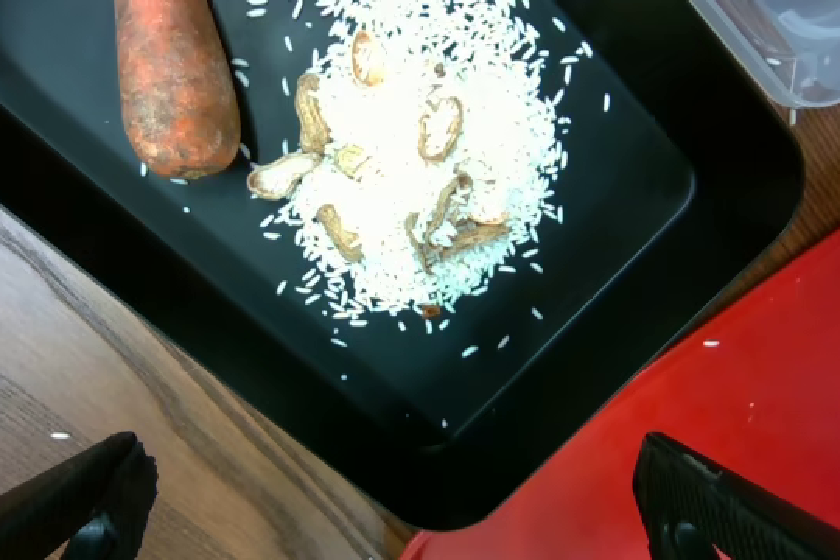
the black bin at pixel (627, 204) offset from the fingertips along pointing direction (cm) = 12.4
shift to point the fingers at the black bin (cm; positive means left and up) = (-9.4, 1.1)
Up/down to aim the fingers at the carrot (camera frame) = up
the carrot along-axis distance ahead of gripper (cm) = 8.9
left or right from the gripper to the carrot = left
